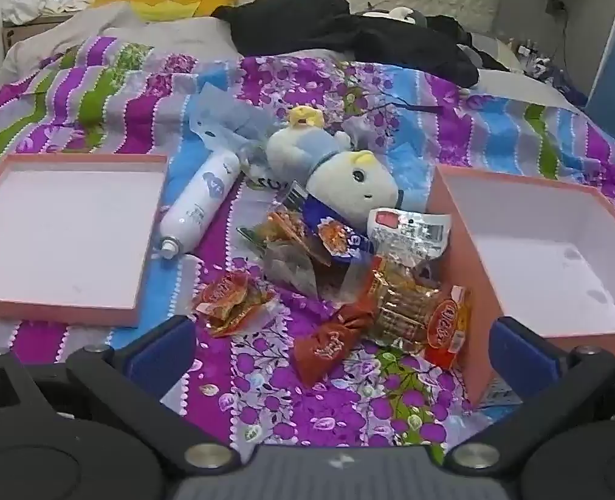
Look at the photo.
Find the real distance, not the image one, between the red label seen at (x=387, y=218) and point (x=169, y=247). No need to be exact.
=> 11 inches
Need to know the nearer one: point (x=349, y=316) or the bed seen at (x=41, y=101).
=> Point (x=349, y=316)
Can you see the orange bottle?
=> Nope
